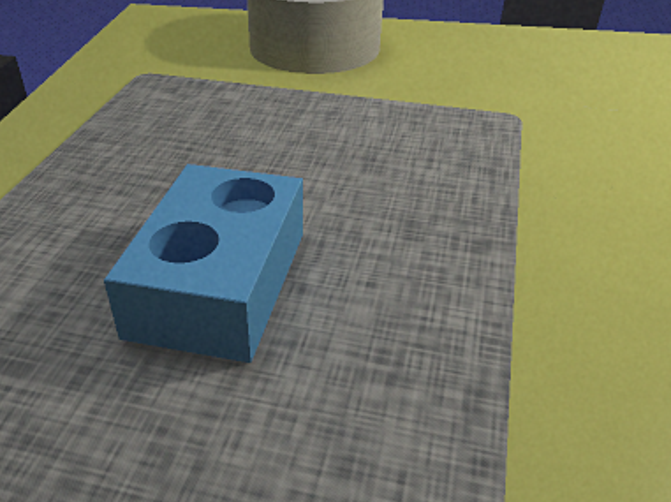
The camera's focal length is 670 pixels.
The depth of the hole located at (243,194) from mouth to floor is 1.1 cm.
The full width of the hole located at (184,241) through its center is 2.8 cm.
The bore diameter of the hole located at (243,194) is 2.8 cm.
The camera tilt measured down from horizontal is 37 deg.
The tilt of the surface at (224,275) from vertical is 90 deg.
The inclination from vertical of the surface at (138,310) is 0 deg.
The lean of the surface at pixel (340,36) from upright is 0 deg.
